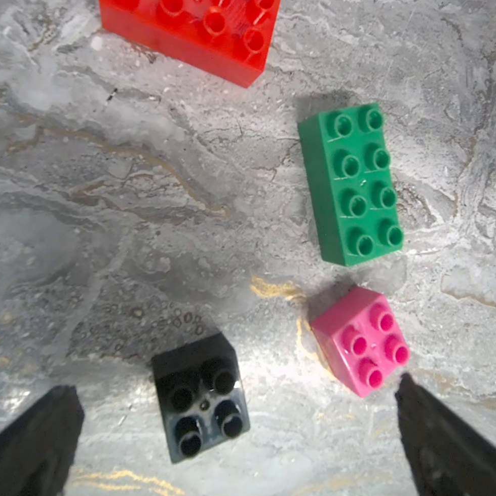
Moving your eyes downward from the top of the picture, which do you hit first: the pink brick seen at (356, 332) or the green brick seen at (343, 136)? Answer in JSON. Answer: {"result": "the green brick"}
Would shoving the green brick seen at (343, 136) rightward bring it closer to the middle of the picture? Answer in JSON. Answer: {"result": "no"}
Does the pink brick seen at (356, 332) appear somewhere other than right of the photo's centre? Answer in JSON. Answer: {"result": "no"}
